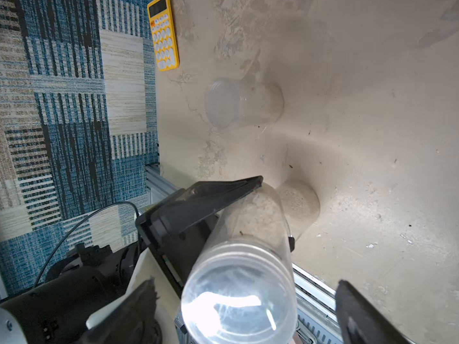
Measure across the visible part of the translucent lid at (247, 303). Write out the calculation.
Physical size ≈ 5.1 cm
Opposite edges: (182, 294), (296, 310)
Apparent size = √((296 − 182)² + (310 − 294)²) = 115 px
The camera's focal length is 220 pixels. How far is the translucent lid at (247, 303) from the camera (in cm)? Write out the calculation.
Depth = focal length × physical size / apparent size = 220 × 5.1 / 115 = 9.8 cm
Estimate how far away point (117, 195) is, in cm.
70.5
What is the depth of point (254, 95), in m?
0.31
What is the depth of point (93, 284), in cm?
18.3
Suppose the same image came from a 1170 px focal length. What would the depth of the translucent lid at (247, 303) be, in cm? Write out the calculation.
Depth = focal length × physical size / apparent size = 1170 × 5.1 / 115 = 51.9 cm
